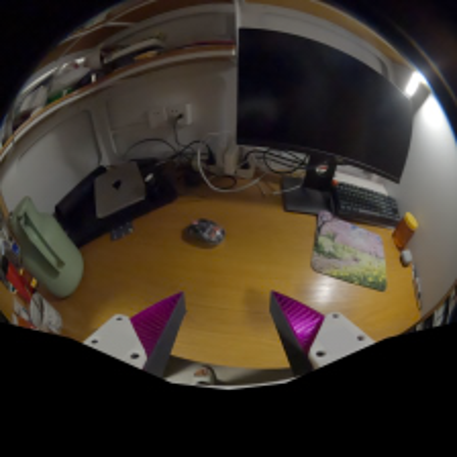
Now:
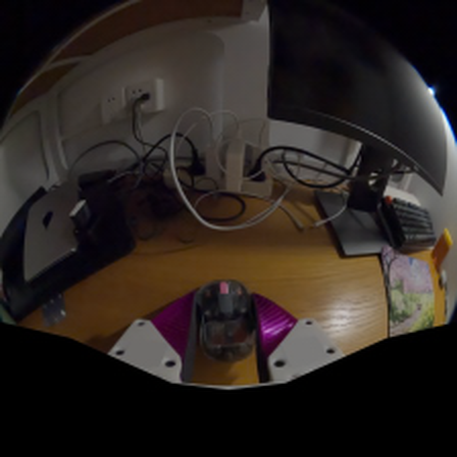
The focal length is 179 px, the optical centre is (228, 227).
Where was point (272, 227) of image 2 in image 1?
[247, 193]
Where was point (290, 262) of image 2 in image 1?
[252, 208]
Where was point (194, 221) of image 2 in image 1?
[208, 188]
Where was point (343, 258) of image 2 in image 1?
[286, 212]
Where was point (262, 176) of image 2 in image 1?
[247, 166]
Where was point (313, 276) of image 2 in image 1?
[262, 216]
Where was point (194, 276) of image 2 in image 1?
[205, 210]
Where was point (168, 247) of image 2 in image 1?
[193, 199]
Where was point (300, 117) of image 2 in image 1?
[248, 142]
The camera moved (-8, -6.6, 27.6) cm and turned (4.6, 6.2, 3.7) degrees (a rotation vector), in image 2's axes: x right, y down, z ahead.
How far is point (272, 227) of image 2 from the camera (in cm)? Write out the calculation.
Same point in image 1: (247, 193)
Lens distortion: small
Corrected for the turn = (247, 193) rotated by (-4.6, -6.2, -3.7) degrees = (226, 207)
Parallax in x = 226 − 272 = -46 px
Pixels from centre = 226 − 228 = -2 px
Depth = (focal length × move right − pixels from centre × move ahead) ÷ parallax = (179 × (-8) − (-2) × 27.6) ÷ (-46) = (-1432 − (-55.2)) ÷ (-46) = -1376.8 ÷ (-46) = 29.9 cm
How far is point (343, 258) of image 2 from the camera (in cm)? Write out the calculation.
Same point in image 1: (286, 212)
Lens distortion: too large to triangulate
Estimated depth ≈ 25.0 cm
